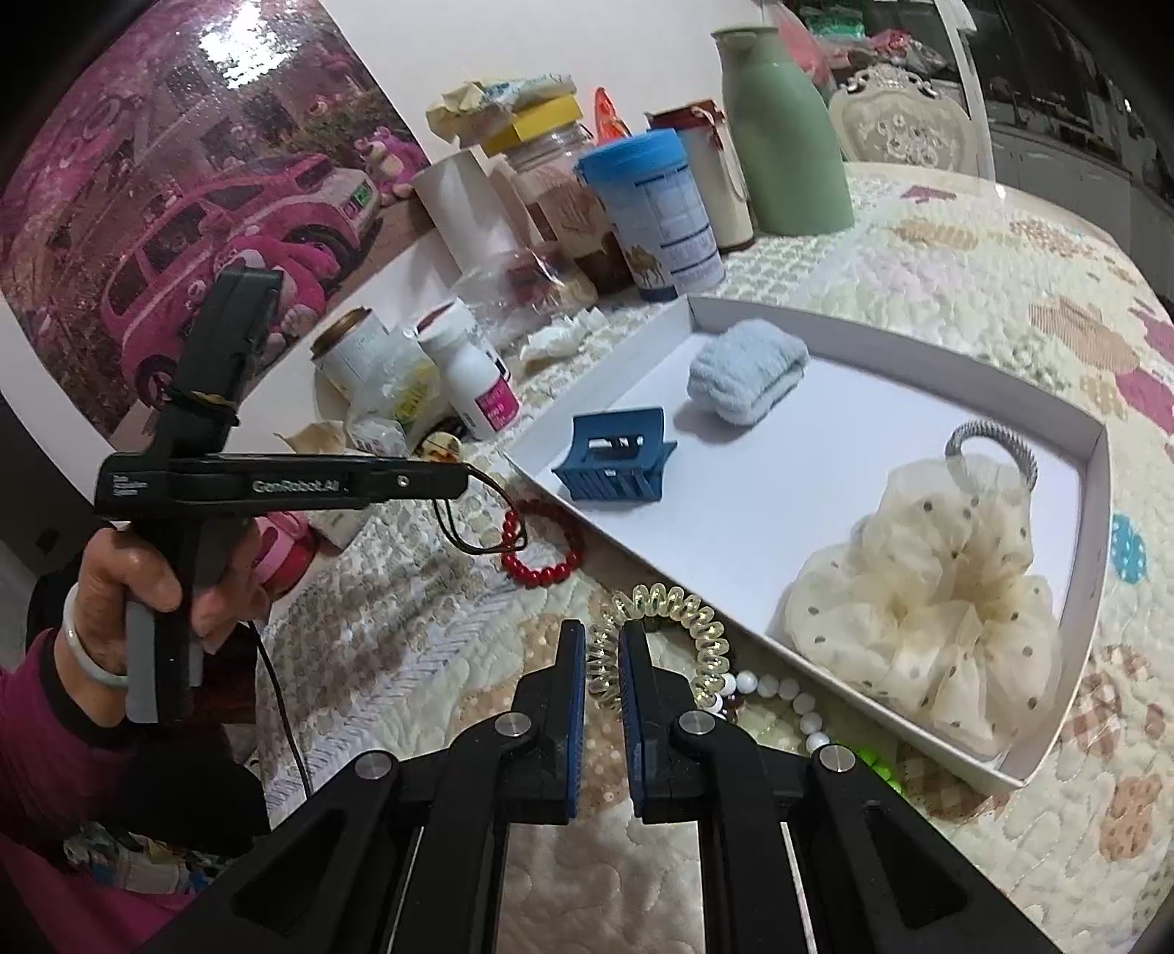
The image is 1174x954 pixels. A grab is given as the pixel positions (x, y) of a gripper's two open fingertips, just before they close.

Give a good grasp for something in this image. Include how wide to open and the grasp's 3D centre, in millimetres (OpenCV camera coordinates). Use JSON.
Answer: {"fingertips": [[636, 515], [671, 425]], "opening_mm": 73, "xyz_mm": [39, -33, 272]}

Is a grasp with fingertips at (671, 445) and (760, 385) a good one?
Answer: No

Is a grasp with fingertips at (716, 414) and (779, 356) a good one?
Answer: No

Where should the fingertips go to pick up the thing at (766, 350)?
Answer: [[675, 399], [767, 432]]

